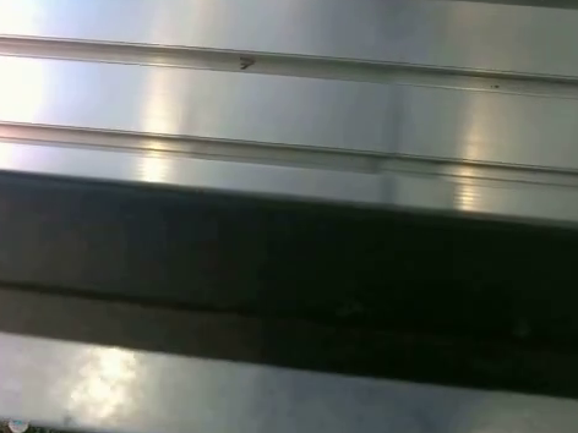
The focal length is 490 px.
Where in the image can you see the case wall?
(257, 277)

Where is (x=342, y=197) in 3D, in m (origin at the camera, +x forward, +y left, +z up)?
(0.219, -0.023, 0.009)

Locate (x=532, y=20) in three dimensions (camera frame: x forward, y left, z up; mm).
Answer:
(219, -107, 87)

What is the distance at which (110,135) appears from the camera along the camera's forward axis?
21.8cm

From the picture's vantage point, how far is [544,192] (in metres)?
0.220

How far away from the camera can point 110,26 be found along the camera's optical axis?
0.217 meters

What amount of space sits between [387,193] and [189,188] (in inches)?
3.50

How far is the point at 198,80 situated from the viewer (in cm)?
21.9

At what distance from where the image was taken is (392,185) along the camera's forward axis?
22.0 centimetres

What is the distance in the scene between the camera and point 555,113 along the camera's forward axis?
0.220 m

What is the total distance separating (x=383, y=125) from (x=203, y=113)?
81 millimetres

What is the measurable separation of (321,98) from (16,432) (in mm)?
186

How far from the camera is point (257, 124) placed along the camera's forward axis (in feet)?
0.717

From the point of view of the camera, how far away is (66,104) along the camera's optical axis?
217 millimetres
